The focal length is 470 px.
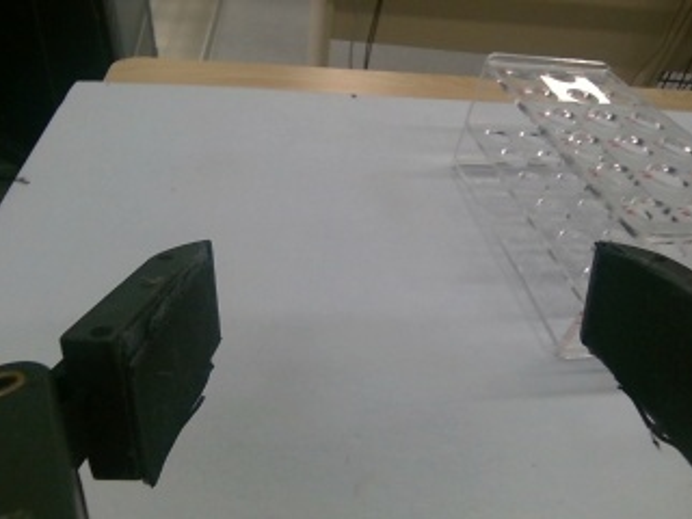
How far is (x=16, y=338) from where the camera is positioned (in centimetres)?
17.9

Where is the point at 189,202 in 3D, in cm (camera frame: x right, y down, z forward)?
(-8.3, -3.0, 25.1)

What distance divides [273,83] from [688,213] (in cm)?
34.2

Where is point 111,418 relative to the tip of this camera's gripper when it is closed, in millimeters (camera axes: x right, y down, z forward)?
(-44, 20, -47)

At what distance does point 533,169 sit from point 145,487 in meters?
0.264

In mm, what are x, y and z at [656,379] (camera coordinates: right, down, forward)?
(57, 22, 85)

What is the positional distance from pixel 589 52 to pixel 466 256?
168.7 centimetres

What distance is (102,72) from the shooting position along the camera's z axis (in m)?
1.232

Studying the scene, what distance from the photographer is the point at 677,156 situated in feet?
0.677

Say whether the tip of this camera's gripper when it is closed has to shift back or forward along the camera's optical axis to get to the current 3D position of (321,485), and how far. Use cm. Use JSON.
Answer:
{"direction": "forward", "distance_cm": 4.2}

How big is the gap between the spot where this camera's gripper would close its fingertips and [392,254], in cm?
13.1

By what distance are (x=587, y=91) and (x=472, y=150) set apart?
8.9 centimetres

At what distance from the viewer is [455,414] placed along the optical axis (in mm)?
178

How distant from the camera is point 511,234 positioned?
265 mm

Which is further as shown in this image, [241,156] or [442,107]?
[442,107]

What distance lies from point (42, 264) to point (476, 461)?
19.7 cm

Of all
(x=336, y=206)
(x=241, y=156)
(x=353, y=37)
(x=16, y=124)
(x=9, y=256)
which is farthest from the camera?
(x=353, y=37)

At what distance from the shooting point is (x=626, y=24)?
1516 millimetres

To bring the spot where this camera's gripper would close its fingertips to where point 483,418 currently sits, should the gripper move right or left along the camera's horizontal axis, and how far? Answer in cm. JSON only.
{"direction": "right", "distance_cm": 4.1}

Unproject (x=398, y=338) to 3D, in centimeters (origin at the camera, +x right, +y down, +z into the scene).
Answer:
(2.3, 3.4, 20.2)

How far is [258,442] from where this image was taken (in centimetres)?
16.1

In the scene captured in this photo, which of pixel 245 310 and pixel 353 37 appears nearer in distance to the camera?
pixel 245 310

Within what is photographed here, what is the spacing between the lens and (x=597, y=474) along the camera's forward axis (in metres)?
0.167

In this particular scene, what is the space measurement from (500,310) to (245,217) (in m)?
0.137

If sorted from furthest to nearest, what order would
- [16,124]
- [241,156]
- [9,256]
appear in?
[16,124] → [241,156] → [9,256]

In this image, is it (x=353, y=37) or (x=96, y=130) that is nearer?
(x=96, y=130)

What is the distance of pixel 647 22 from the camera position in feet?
4.956
